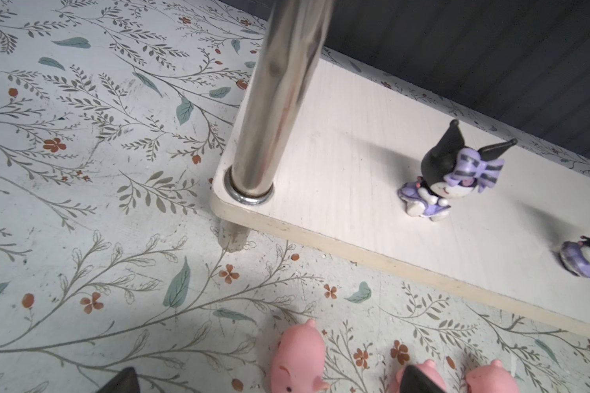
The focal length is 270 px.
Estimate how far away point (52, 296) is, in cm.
15.9
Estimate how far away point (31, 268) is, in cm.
16.3
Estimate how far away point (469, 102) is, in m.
0.510
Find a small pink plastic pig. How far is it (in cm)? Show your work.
Position in the image: (298, 359)
Opposite edges: (271, 369), (324, 363)
Size in the image = sqrt((324 - 271)^2 + (369 - 363)^2) = 53 px
Real size: about 3.3 cm
Depth = focal length * real size / size in the image = 270 * 3.3 / 53 = 16.8 cm
